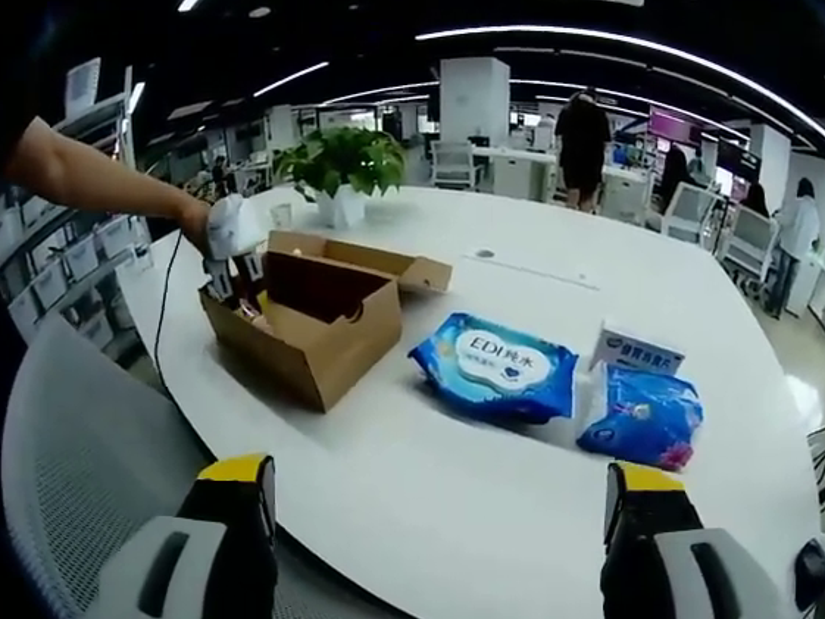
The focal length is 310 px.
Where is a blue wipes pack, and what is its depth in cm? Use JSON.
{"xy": [496, 372], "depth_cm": 32.1}
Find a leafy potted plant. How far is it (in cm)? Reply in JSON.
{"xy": [346, 163], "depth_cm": 71.9}
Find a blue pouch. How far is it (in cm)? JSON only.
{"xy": [653, 413], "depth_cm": 23.4}
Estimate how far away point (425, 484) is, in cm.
25.2
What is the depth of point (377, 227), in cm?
82.7
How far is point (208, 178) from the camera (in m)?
4.260
